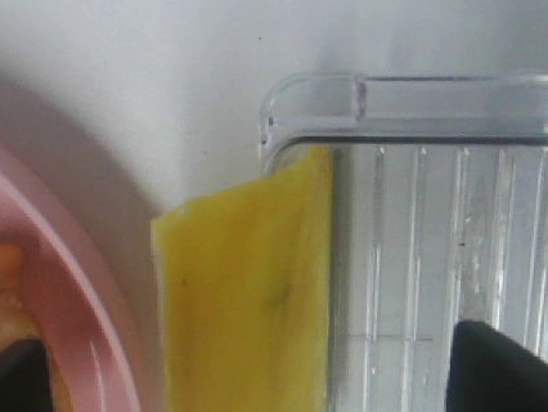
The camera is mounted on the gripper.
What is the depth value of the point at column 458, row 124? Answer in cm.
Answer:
17.2
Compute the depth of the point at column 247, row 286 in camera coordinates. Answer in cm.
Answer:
12.4
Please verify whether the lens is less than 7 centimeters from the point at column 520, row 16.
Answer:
Nope
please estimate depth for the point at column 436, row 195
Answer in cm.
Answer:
17.6
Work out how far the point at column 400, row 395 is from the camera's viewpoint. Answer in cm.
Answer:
18.9
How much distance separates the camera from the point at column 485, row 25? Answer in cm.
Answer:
16.6
